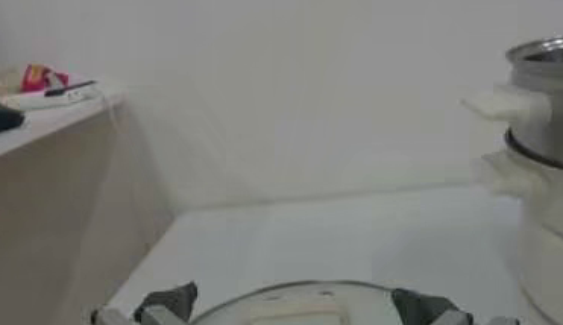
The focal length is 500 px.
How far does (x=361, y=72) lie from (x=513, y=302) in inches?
15.11

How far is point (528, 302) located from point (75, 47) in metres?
0.71

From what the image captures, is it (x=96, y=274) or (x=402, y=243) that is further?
(x=96, y=274)

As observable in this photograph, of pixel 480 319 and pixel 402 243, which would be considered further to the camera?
pixel 402 243

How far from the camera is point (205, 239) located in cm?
70.1

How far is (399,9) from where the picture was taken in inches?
27.31

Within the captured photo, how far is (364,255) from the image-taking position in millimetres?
588

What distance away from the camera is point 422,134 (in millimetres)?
737

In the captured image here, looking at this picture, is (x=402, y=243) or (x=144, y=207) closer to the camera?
(x=402, y=243)

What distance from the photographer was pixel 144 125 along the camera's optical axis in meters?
0.80

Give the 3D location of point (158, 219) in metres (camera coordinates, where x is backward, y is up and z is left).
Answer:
(-0.835, -0.096, 0.207)

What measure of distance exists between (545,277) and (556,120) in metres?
0.14

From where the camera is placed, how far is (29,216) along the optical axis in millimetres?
873

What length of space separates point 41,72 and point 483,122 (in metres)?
0.67

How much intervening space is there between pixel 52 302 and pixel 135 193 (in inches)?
11.40

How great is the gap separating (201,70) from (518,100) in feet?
1.63

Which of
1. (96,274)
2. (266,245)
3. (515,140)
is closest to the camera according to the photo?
(515,140)

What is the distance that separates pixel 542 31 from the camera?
2.212 feet

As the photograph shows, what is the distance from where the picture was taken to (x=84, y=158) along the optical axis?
828 mm

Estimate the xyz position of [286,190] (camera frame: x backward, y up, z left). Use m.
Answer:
(-0.790, -0.045, -0.007)

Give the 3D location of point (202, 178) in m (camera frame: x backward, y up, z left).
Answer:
(-0.807, -0.026, 0.128)

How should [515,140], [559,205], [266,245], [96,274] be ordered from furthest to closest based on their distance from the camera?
[96,274], [266,245], [515,140], [559,205]

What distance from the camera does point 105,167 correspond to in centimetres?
82.7
